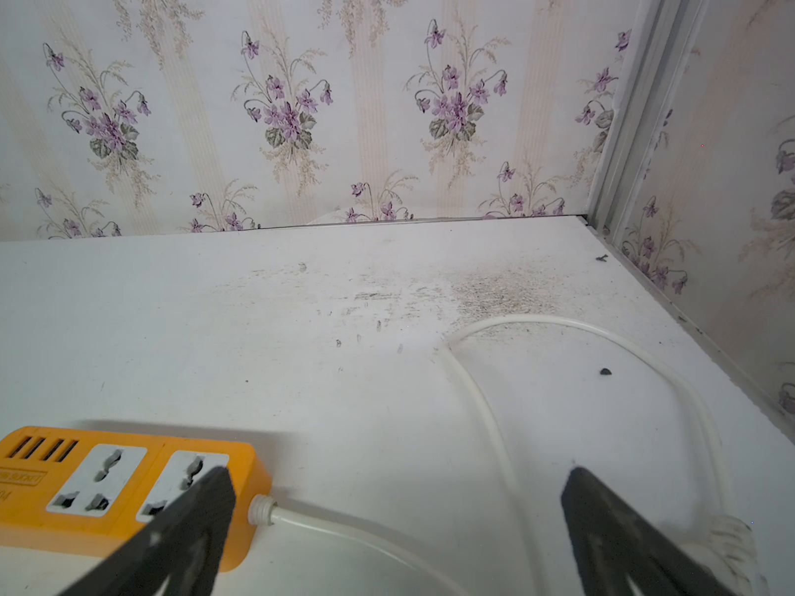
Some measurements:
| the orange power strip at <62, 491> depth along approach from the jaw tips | 5.0 cm |
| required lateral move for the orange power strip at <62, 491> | left |
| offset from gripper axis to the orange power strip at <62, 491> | 17.3 cm left; 7.6 cm down |
